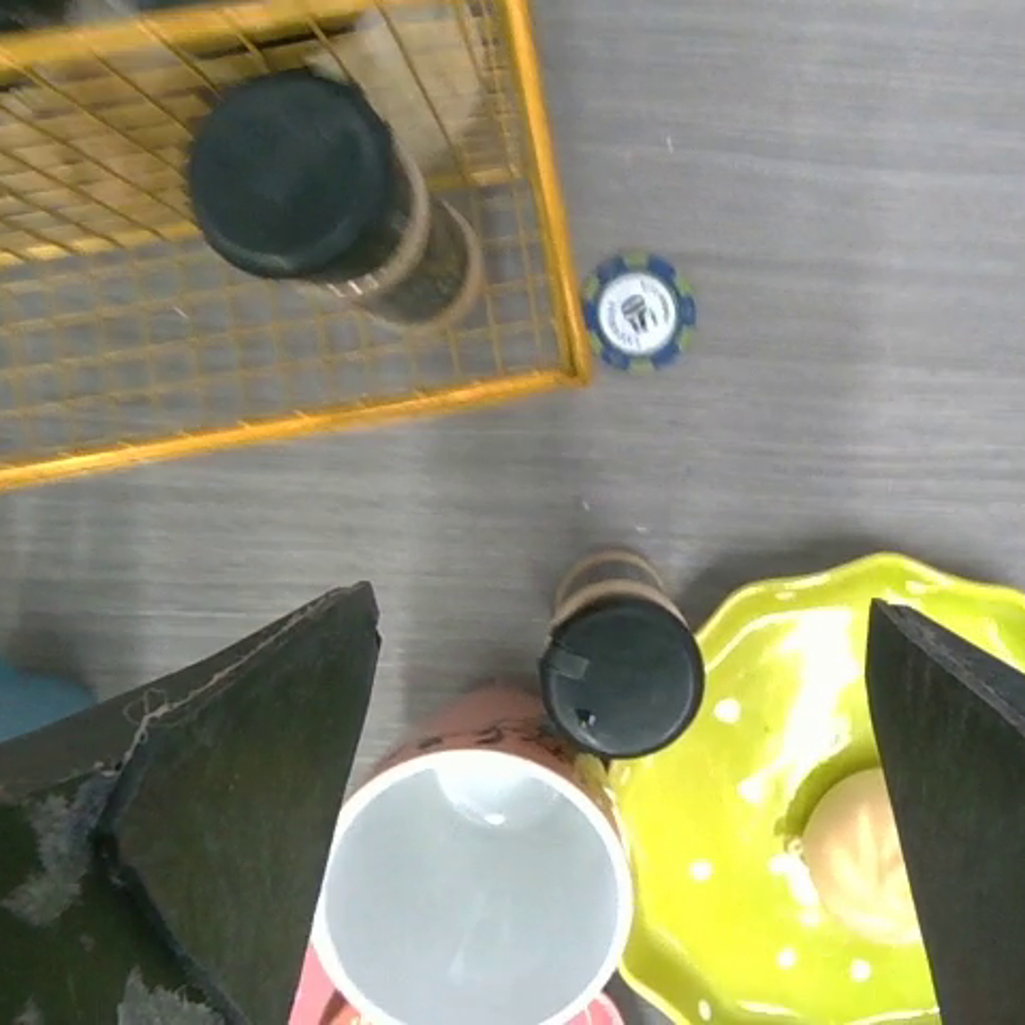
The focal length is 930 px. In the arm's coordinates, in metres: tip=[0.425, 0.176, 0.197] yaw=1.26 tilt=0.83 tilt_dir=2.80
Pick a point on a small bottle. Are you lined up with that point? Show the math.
Small bottle: at (620, 660)
Going straight down, the gripper lands at: (611, 537)
Gap right in the image ≈ 0.001 m
Gap up in the image ≈ -0.023 m
Image right, in the arm's axes = (cos(yaw), sin(yaw)) = (cos(1.26), sin(1.26)) = (0.306, 0.952)
Image up, in the arm's axes = (-sin(yaw), cos(yaw)) = (-0.952, 0.306)
Move = gap right × image right + gap up × image up = 0.001 × (0.306, 0.952) + (-0.023) × (-0.952, 0.306) = (0.022, -0.006) m
New position = tip + move = (0.425, 0.176) + (0.022, -0.006) = (0.447, 0.170) m
Length of the move = √(0.022² + (-0.006)²) = 0.023 m
Lined up (within 0.02 m)? 0.023 ≥ 0.02, so no
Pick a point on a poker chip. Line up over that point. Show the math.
Poker chip: at (639, 293)
Going straight down, the gripper lands at: (611, 537)
Gap right in the image ≈ 0.009 m
Gap up in the image ≈ 0.085 m
Image right, in the arm's axes = (cos(yaw), sin(yaw)) = (cos(1.26), sin(1.26)) = (0.306, 0.952)
Image up, in the arm's axes = (-sin(yaw), cos(yaw)) = (-0.952, 0.306)
Move = gap right × image right + gap up × image up = 0.009 × (0.306, 0.952) + 0.085 × (-0.952, 0.306) = (-0.078, 0.035) m
New position = tip + move = (0.425, 0.176) + (-0.078, 0.035) = (0.347, 0.211) m
Length of the move = √((-0.078)² + 0.035²) = 0.085 m
Lined up before the move (within 0.02 m)? 0.085 ≥ 0.02, so no
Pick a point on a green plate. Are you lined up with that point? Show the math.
Green plate: at (739, 955)
Going straight down, the gripper lands at: (611, 537)
Gap right in the image ≈ 0.046 m
Gap up in the image ≈ -0.154 m
Image right, in the arm's axes = (cos(yaw), sin(yaw)) = (cos(1.26), sin(1.26)) = (0.306, 0.952)
Image up, in the arm's axes = (-sin(yaw), cos(yaw)) = (-0.952, 0.306)
Move = gap right × image right + gap up × image up = 0.046 × (0.306, 0.952) + (-0.154) × (-0.952, 0.306) = (0.161, -0.003) m
New position = tip + move = (0.425, 0.176) + (0.161, -0.003) = (0.586, 0.173) m
Length of the move = √(0.161² + (-0.003)²) = 0.161 m
Lined up (within 0.02 m)? 0.161 ≥ 0.02, so no
